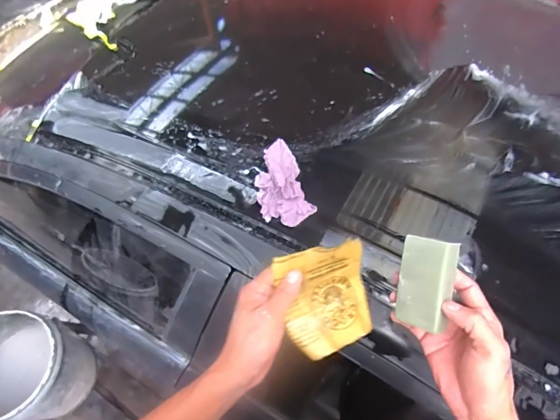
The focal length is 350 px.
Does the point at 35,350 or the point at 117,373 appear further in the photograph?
the point at 117,373

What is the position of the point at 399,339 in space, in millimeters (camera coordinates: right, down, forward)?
(186, 201, 552)

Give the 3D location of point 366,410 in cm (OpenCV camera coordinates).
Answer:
(29.8, 69.5, 122.5)

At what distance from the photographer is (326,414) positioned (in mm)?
1234

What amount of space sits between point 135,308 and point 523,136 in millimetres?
1002

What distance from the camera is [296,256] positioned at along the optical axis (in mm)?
404

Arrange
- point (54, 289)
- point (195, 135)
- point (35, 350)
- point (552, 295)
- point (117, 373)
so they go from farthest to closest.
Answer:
point (117, 373) → point (35, 350) → point (54, 289) → point (195, 135) → point (552, 295)

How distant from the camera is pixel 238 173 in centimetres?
66.9

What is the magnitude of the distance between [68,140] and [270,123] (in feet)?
1.467

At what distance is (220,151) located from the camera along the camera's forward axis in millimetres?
696

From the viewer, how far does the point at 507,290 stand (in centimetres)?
56.6

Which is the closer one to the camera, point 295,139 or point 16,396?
point 295,139

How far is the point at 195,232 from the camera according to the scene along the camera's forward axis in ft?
2.105

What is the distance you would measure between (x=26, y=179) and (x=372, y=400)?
4.047ft

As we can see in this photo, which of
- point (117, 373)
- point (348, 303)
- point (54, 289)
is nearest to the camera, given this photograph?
point (348, 303)

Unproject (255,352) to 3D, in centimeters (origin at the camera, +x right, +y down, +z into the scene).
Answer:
(-2.5, 14.4, 35.8)

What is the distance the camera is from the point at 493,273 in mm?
580

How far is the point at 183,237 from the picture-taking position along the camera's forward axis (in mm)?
649

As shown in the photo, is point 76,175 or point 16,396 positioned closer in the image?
point 76,175

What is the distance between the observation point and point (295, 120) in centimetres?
72.4

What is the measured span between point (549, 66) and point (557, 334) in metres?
0.619

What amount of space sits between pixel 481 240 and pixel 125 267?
0.725 metres

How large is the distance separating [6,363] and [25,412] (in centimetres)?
26.3
